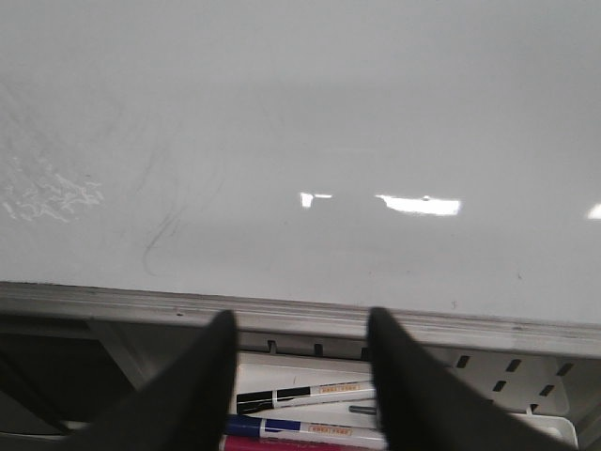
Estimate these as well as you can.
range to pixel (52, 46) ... 267 millimeters
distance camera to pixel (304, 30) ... 246 millimeters
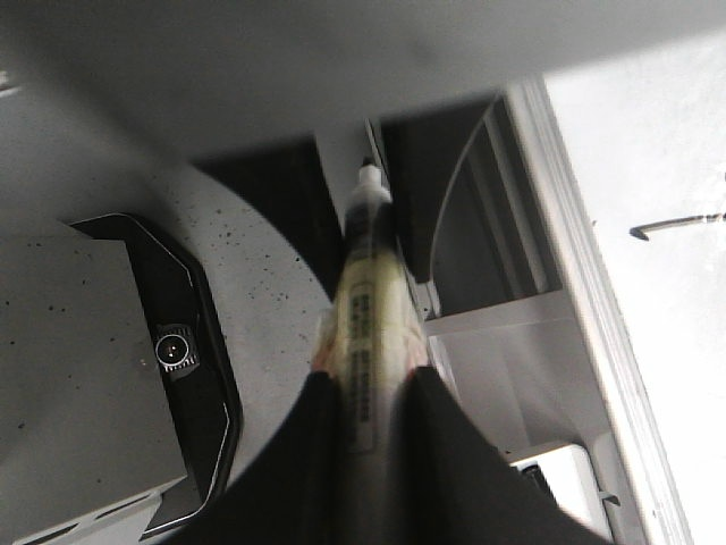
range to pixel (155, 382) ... 812 millimeters
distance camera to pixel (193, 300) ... 947 millimeters
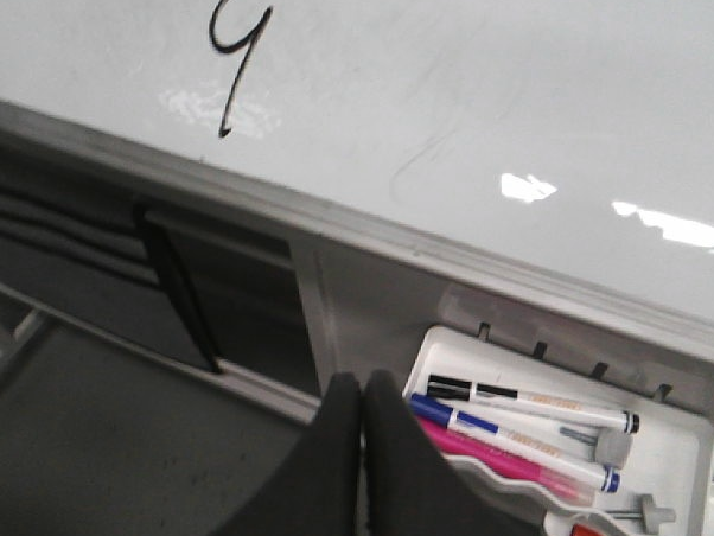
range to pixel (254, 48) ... 316 millimeters
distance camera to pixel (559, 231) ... 277 millimeters
